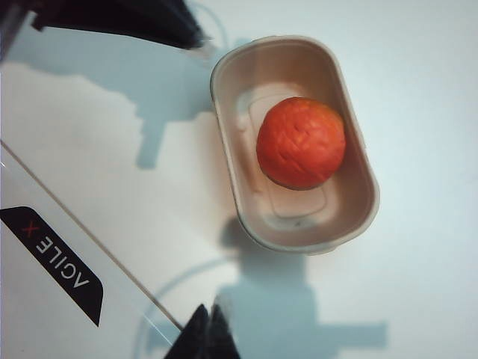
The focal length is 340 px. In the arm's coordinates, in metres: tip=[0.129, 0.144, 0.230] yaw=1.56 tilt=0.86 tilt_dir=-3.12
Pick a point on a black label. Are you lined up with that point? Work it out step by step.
Black label: at (56, 262)
Where the gripper would land if lowered straight down: (245, 294)
Error right in the picture ≈ -0.173 m
Error up in the picture ≈ 0.024 m
Picture right, in the arm's axes = (cos(yaw), sin(yaw)) = (cos(1.56), sin(1.56)) = (0.011, 1.000)
Picture up, in the arm's axes = (-sin(yaw), cos(yaw)) = (-1.000, 0.011)
Move = error right · picture right + error up · picture up = -0.173 · (0.011, 1.000) + 0.024 · (-1.000, 0.011) = (-0.026, -0.173) m
Goal = tip + move = (0.129, 0.144) + (-0.026, -0.173) = (0.103, -0.029) m
Length of the move = √((-0.026)² + (-0.173)²) = 0.175 m
Lined up (within 0.02 m)? 0.175 ≥ 0.02, so no
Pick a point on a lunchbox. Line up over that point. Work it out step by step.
Lunchbox: at (228, 143)
Where the gripper would land if lowered straight down: (245, 294)
Error right in the picture ≈ -0.015 m
Error up in the picture ≈ 0.121 m
Picture right, in the arm's axes = (cos(yaw), sin(yaw)) = (cos(1.56), sin(1.56)) = (0.011, 1.000)
Picture up, in the arm's axes = (-sin(yaw), cos(yaw)) = (-1.000, 0.011)
Move = error right · picture right + error up · picture up = -0.015 · (0.011, 1.000) + 0.121 · (-1.000, 0.011) = (-0.121, -0.014) m
Goal = tip + move = (0.129, 0.144) + (-0.121, -0.014) = (0.008, 0.130) m
Length of the move = √((-0.121)² + (-0.014)²) = 0.122 m
Lined up before the move (within 0.02 m)? 0.122 ≥ 0.02, so no
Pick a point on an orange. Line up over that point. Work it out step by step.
Orange: at (300, 143)
Where the gripper would land if lowered straight down: (245, 294)
Error right in the picture ≈ 0.043 m
Error up in the picture ≈ 0.110 m
Picture right, in the arm's axes = (cos(yaw), sin(yaw)) = (cos(1.56), sin(1.56)) = (0.011, 1.000)
Picture up, in the arm's axes = (-sin(yaw), cos(yaw)) = (-1.000, 0.011)
Move = error right · picture right + error up · picture up = 0.043 · (0.011, 1.000) + 0.110 · (-1.000, 0.011) = (-0.110, 0.044) m
Goal = tip + move = (0.129, 0.144) + (-0.110, 0.044) = (0.019, 0.188) m
Length of the move = √((-0.110)² + 0.044²) = 0.118 m
Lined up before the move (within 0.02 m)? 0.118 ≥ 0.02, so no
